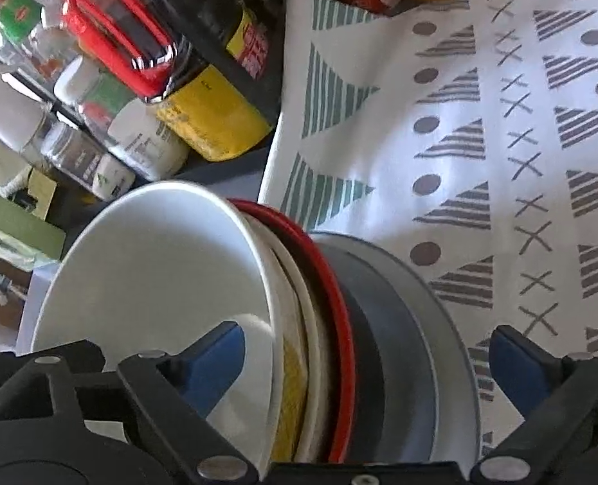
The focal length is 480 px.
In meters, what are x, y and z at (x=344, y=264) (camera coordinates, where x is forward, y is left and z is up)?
(0.230, -0.022, -0.011)

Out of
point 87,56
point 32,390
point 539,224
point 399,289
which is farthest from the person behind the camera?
point 87,56

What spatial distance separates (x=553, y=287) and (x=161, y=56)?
0.918 ft

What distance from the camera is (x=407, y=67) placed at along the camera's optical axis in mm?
336

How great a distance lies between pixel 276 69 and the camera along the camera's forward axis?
0.32 meters

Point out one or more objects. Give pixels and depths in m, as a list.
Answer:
- red plate (337, 300): 0.158 m
- white bowl (160, 268): 0.218 m
- grey plate (436, 345): 0.194 m

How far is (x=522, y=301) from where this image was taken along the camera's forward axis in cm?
22.3

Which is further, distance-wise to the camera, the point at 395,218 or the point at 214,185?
the point at 214,185

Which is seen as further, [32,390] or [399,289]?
[399,289]

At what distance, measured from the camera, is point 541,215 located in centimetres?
23.5

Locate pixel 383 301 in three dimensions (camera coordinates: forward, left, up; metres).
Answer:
(0.209, -0.037, -0.026)

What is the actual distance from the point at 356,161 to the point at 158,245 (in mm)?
162

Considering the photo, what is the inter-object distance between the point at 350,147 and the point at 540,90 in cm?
13.7

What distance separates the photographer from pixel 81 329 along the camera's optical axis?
22.1 centimetres

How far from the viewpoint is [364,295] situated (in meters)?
0.21

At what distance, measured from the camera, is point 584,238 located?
0.22m

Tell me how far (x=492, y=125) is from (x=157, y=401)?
0.868 ft

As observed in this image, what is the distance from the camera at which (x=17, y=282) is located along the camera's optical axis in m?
1.28
